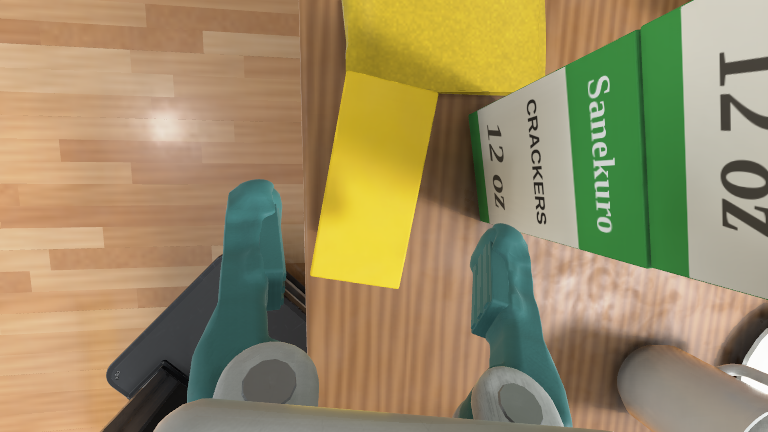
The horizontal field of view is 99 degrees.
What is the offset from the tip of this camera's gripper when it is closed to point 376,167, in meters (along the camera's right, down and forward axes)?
(-0.004, -0.029, 0.051)

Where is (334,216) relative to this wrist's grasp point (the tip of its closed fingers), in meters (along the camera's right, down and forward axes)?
(-0.026, -0.003, 0.051)

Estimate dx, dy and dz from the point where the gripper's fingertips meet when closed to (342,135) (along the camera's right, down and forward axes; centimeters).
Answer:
(-2.1, -4.5, 4.7)

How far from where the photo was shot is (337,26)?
30.5 cm

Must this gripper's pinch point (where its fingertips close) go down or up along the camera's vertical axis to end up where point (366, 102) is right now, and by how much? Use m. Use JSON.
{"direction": "up", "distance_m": 0.062}

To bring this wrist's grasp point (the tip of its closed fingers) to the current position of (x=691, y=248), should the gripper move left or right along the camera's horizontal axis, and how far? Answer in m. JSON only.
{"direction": "right", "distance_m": 0.129}

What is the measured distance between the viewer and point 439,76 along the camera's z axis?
0.319m

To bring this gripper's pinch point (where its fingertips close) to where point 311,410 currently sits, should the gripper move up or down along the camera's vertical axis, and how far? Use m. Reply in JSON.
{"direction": "down", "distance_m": 0.023}

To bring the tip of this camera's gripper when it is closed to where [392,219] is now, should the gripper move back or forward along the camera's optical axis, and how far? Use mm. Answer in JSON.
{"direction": "forward", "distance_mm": 55}

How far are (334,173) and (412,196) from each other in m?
0.044

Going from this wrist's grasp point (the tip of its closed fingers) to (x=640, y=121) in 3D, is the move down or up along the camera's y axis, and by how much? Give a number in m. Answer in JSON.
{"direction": "up", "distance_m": 0.046}

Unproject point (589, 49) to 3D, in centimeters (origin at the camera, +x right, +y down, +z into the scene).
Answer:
(21.4, -17.3, 34.0)

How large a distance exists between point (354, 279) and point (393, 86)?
0.105 metres

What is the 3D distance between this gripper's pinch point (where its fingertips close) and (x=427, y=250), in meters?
0.224

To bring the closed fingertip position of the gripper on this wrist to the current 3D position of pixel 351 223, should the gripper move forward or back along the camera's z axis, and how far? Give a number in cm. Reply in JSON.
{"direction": "forward", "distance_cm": 5.2}

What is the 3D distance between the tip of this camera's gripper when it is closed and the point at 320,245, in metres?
0.062

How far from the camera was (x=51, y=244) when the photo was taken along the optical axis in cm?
96.5

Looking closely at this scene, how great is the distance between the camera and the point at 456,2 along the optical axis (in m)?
0.315

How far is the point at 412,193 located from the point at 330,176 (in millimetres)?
45

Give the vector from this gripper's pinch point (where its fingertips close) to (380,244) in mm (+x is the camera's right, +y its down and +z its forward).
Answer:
(-1, 12, 56)
